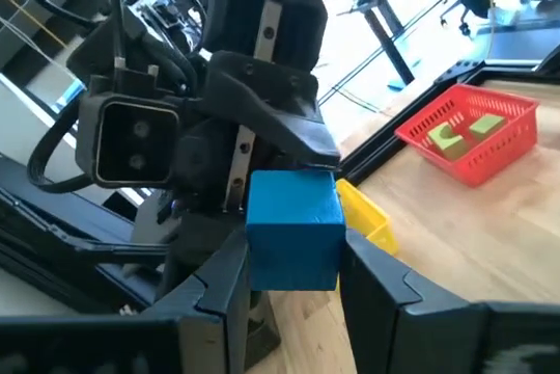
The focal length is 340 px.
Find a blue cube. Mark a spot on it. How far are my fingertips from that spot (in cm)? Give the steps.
Where the fingertips would meet: at (292, 244), depth ~ 10.9 cm
Blue cube: at (296, 225), depth ~ 9.9 cm
Ahead = object depth - fingertip depth = 9.9 - 10.9 = -1.0 cm
Right of the fingertips ~ 0.0 cm
Down from the fingertips ~ -0.7 cm
Total distance = sqrt(ahead**2 + right**2 + down**2) = sqrt((-1.0)**2 + 0.0**2 + (-0.7)**2) = 1.2 cm
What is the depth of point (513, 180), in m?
0.384
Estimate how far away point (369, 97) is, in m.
2.936
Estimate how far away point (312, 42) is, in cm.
18.4
